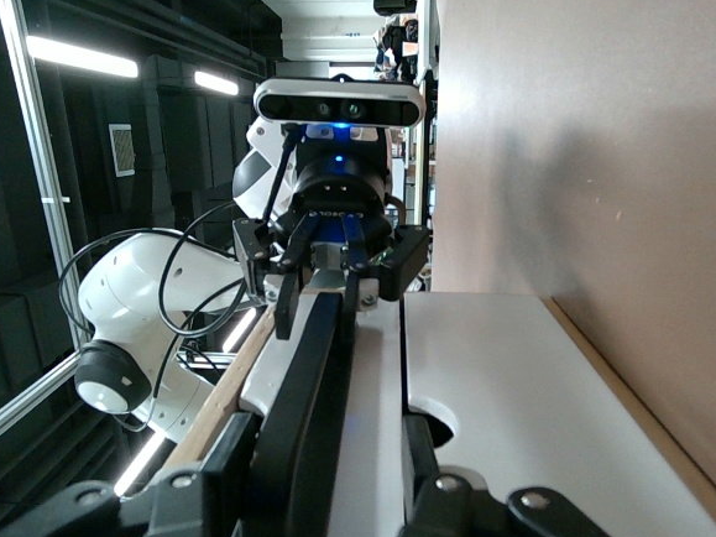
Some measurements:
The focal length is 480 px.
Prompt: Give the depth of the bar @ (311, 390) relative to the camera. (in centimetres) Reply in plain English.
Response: The distance between the lens and the bar @ (311, 390) is 17.2 centimetres.

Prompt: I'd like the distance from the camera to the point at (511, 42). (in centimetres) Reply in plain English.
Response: The distance between the lens and the point at (511, 42) is 49.8 centimetres.

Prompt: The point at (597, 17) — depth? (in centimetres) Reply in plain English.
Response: The distance from the camera to the point at (597, 17) is 28.4 centimetres.

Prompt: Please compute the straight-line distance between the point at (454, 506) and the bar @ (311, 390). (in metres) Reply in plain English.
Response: The segment joining the point at (454, 506) and the bar @ (311, 390) has a length of 0.076 metres.

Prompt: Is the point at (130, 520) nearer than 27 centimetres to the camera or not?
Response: yep

